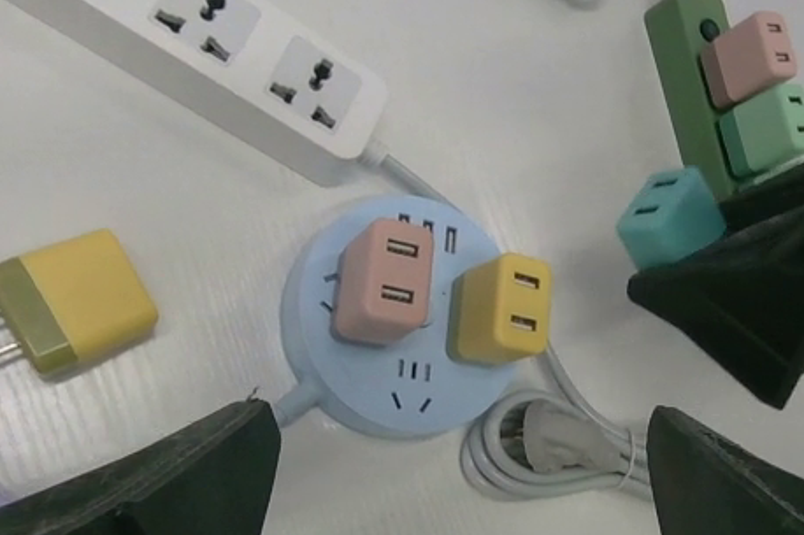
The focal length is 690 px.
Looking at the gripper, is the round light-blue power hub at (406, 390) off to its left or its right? left
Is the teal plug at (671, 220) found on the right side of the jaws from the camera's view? yes
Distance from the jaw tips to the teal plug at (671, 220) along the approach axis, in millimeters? 130
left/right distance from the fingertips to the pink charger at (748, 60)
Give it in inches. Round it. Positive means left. -6
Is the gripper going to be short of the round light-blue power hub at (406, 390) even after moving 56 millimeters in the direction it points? yes
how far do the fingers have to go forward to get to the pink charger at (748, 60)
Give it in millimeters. 294
